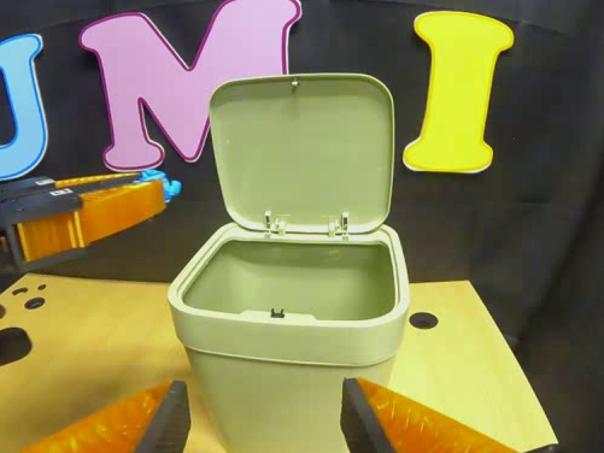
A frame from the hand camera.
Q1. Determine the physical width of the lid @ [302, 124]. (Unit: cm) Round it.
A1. 19

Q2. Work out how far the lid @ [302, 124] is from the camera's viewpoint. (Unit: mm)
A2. 376

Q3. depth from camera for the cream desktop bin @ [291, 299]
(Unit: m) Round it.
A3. 0.50

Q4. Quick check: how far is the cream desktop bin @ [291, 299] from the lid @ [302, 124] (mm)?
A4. 256

